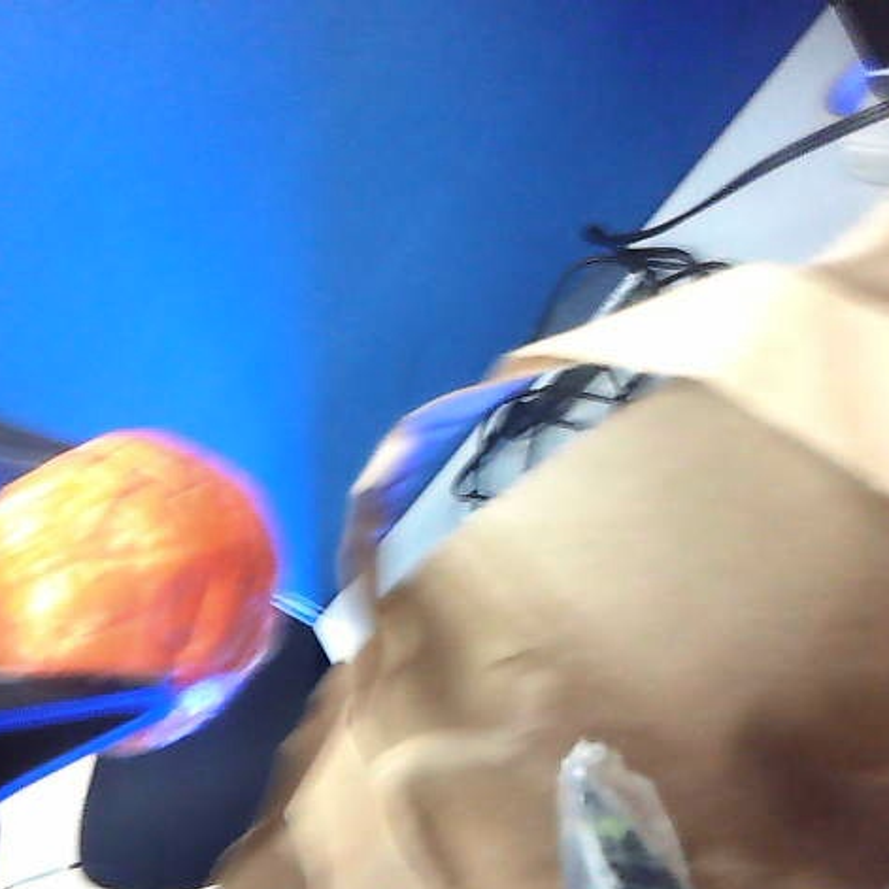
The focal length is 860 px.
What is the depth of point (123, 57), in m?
0.457
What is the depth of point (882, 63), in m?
0.329
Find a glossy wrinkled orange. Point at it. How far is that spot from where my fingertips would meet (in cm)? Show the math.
Where the fingertips would meet: pixel (275, 784), depth ≈ 9.6 cm
Glossy wrinkled orange: pixel (125, 561), depth ≈ 19.2 cm
Forward = object depth - fingertip depth = 19.2 - 9.6 = 9.6 cm
Right of the fingertips ≈ -4.3 cm
Down from the fingertips ≈ -1.2 cm
Total distance = √(forward² + right² + down²) = √(9.6² + (-4.3)² + (-1.2)²) = 10.6 cm
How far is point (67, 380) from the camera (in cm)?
51.5
